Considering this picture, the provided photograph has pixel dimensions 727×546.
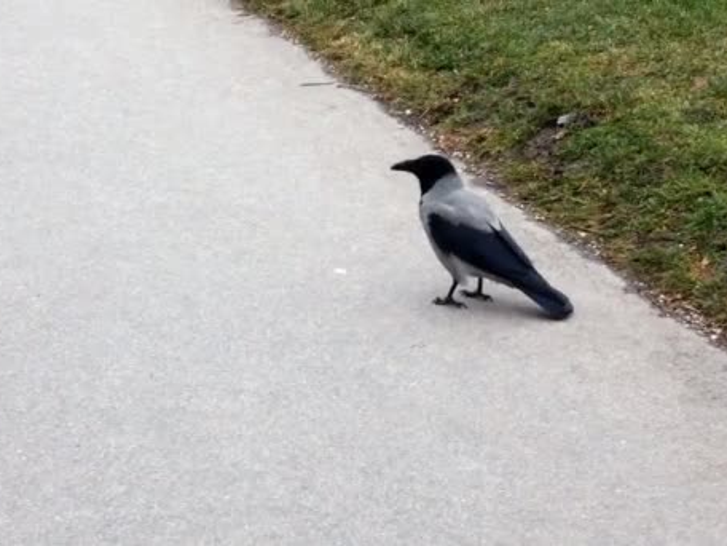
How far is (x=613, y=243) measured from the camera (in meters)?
6.99

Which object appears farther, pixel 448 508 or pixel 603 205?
pixel 603 205

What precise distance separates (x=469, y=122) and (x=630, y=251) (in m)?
1.82

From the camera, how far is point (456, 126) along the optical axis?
846 cm

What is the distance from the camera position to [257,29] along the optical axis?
10.6 metres

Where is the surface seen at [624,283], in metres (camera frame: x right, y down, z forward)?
(1.06, 0.04, 6.67)

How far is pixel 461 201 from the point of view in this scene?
21.8ft

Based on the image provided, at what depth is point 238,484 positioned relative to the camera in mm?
5158

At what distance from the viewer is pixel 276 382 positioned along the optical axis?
589cm

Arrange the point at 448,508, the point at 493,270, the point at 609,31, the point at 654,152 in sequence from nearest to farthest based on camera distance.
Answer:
the point at 448,508 < the point at 493,270 < the point at 654,152 < the point at 609,31

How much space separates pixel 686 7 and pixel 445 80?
1504mm

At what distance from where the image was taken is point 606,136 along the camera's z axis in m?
7.74

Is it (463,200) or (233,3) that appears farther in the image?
(233,3)

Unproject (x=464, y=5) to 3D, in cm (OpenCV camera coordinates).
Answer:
(61, -161, 987)

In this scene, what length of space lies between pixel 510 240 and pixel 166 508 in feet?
6.72

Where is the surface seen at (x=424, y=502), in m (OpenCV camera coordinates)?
(0.19, 0.71, 5.05)

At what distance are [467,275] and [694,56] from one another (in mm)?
2699

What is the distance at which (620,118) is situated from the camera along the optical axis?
25.9 ft

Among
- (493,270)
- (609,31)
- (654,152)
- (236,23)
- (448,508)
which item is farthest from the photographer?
(236,23)

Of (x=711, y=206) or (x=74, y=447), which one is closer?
(x=74, y=447)

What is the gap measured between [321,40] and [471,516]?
18.1ft

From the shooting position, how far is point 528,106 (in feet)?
27.3

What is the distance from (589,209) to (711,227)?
649 mm
